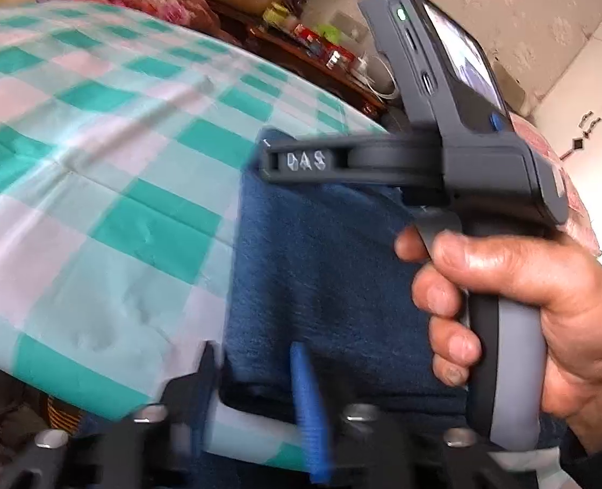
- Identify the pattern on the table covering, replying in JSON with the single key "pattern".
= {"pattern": "checked"}
- The green-and-white checked cloth seen at 43,158 — depth in inches? Number only.
= 6.0
- Tell me the distance between the camera and the surface at 73,128. [inches] Number only.
= 7.3
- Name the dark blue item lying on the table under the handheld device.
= It is a folded piece of dark blue fabric.
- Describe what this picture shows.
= A hand grips a black and grey handheld device with a screen, above a folded dark blue fabric item on a table with a checked covering, with gripper jaws at the bottom edge and a cluttered wooden surface in the background.
- Report the point-to-point distance between the surface at 248,280 and the green-and-white checked cloth seen at 43,158. [inches] Number only.
= 5.8
- what depth is the surface at 109,350 at
[inches] Number only.
= 4.4
